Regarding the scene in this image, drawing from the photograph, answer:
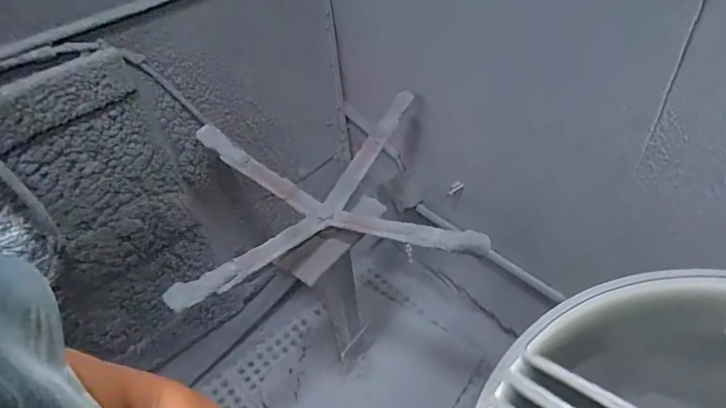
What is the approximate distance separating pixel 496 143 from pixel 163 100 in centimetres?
78.1

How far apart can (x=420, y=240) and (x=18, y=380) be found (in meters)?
0.666

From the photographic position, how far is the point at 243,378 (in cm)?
141.5

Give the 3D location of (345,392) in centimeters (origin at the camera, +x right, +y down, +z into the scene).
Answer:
(-4.9, 54.3, 136.4)

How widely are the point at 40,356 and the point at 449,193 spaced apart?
1.112 m

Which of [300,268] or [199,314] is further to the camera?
[199,314]

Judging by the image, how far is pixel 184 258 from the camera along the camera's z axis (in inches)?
49.61

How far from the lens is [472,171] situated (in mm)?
1267

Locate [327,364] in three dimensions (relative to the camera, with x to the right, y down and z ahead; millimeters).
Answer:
(-109, 489, 1441)

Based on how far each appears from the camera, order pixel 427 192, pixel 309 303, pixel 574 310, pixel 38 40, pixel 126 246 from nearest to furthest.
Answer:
pixel 574 310
pixel 38 40
pixel 126 246
pixel 427 192
pixel 309 303

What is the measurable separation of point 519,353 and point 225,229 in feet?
3.356

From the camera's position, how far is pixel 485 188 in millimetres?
1254

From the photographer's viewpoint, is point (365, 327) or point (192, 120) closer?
point (192, 120)

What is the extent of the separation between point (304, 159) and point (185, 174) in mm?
426

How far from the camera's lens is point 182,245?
1.236 m

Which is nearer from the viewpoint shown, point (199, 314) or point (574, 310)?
point (574, 310)

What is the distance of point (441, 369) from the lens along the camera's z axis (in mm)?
1309

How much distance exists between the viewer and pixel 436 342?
1403mm

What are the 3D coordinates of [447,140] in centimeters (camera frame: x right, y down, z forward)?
(22.7, -17.1, 127.3)

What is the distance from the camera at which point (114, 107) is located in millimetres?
943

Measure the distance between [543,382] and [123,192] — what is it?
0.969 m

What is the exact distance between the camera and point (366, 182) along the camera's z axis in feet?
5.053

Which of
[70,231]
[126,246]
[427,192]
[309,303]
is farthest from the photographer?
[309,303]
